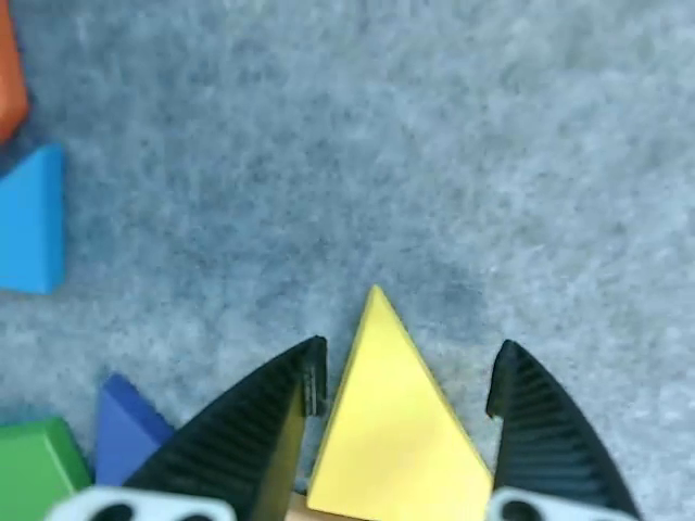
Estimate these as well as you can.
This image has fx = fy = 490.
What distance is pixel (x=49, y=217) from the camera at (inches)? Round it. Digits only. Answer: 4
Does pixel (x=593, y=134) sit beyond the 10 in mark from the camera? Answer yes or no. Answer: no
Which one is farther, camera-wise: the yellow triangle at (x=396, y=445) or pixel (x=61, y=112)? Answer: yellow triangle at (x=396, y=445)
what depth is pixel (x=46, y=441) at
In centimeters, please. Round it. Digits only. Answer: 13
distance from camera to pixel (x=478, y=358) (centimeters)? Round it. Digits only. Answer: 13
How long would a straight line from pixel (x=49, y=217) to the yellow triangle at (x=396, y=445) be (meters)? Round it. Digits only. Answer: 0.10
